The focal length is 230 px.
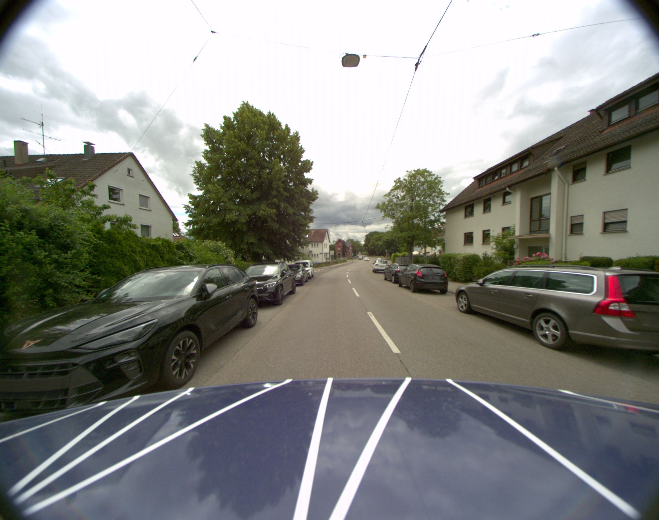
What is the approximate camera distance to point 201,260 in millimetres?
10882

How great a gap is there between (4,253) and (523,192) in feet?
71.9

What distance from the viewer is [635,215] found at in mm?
9726

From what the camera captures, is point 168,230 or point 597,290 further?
point 168,230

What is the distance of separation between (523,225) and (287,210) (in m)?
16.5

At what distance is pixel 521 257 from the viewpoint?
50.3 feet

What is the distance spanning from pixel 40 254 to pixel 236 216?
42.6 ft

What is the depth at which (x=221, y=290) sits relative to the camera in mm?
4510

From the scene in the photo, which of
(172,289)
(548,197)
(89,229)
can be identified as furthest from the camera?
(548,197)

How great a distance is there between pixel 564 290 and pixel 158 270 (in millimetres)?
11304

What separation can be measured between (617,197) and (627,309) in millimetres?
11544

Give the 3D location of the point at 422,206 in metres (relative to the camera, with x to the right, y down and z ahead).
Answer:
(11.21, -6.80, 28.19)

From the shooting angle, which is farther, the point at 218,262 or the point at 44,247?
the point at 218,262

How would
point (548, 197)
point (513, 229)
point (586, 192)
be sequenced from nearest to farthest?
point (586, 192) < point (548, 197) < point (513, 229)

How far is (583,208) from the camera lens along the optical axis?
38.7 ft

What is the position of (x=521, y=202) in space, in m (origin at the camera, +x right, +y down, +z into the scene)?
(12.46, -3.92, 15.14)

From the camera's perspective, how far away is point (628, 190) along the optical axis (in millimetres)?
9974

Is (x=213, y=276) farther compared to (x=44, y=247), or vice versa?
(x=44, y=247)

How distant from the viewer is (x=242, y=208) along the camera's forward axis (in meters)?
18.5

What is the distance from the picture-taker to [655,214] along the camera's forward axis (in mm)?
9117

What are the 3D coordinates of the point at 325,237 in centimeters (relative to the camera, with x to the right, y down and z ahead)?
(-156, -785, 7253)

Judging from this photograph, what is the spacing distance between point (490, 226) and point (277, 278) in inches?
757

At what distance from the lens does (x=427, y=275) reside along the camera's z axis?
11.0 meters
